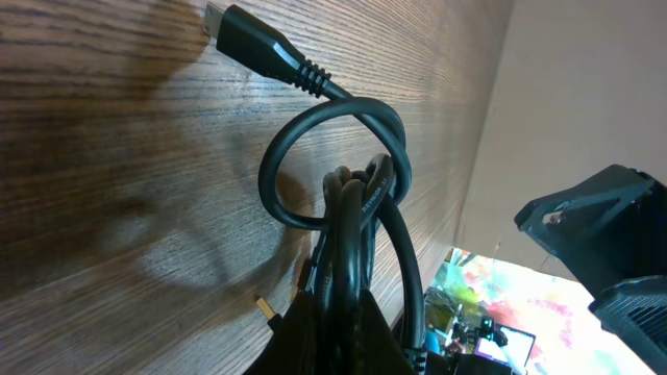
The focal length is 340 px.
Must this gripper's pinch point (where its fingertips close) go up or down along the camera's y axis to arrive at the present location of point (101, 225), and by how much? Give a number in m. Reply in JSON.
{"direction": "up", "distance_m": 0.023}

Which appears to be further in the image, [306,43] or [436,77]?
[436,77]

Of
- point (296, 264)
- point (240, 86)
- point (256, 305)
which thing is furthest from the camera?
point (296, 264)

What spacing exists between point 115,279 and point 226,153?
5.9cm

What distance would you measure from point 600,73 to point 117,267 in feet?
3.067

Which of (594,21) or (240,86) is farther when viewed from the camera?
(594,21)

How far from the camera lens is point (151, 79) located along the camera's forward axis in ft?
0.337

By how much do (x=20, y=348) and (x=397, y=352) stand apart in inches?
3.98

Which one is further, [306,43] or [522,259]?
[522,259]

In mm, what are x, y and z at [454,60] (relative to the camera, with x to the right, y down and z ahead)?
(153, -162, 426)

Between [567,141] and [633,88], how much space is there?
0.153m

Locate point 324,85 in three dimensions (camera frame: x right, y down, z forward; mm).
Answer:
(-3, -34, 112)

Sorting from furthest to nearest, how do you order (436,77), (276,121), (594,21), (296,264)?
(594,21) → (436,77) → (296,264) → (276,121)

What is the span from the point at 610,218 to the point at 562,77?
2.337 feet

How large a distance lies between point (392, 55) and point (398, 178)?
6.48 inches

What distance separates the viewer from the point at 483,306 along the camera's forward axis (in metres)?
2.437

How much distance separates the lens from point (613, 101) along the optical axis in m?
0.722

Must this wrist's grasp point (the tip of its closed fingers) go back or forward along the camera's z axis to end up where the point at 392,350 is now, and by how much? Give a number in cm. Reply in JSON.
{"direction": "back", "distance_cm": 3.2}

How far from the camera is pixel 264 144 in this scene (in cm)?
15.5

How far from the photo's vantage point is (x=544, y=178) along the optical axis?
822 millimetres

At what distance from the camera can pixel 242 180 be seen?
5.84 inches

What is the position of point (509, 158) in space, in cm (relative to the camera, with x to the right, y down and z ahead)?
(44.4, -7.6, 85.4)

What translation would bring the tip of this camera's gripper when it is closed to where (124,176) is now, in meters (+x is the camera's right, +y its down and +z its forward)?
(-0.063, -0.037, 0.008)

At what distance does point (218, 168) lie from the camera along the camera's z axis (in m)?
0.135

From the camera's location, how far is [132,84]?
98 millimetres

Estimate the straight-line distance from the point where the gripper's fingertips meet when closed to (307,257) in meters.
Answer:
0.125

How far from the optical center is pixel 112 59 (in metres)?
0.092
